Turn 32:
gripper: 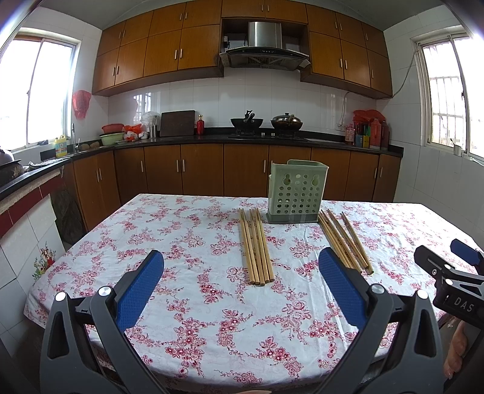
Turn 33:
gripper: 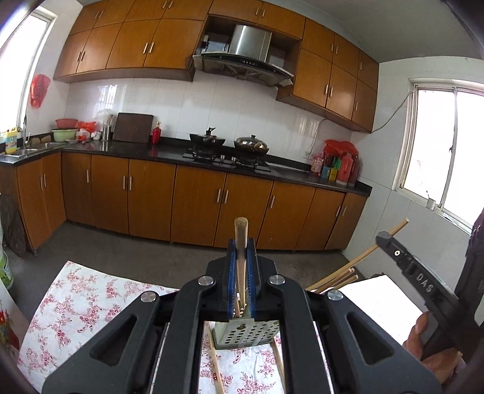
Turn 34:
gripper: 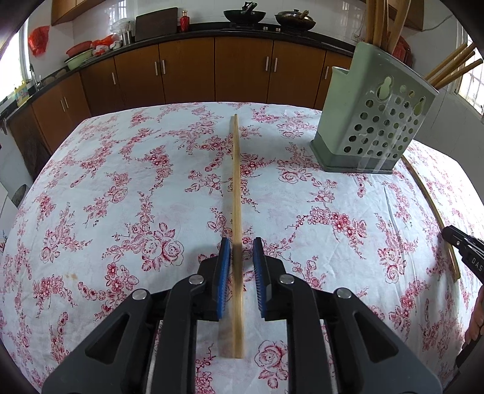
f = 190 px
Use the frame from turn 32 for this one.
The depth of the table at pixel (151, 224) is 403 millimeters.
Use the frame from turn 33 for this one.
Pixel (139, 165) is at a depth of 1223 millimeters.
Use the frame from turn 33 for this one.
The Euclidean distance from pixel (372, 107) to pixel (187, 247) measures 2503 millimeters.
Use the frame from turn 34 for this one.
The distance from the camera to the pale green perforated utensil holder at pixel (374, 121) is 141 millimeters.
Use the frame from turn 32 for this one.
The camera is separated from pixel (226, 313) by 205 millimeters.
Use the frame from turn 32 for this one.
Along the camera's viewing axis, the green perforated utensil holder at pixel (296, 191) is 413 millimeters out.
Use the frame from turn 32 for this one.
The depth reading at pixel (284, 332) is 176 millimeters.
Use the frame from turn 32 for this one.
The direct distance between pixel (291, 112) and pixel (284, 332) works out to 2148 millimeters.
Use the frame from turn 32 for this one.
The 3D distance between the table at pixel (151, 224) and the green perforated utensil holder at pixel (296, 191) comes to 346 millimeters.
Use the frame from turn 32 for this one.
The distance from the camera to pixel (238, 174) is 1608 millimeters.
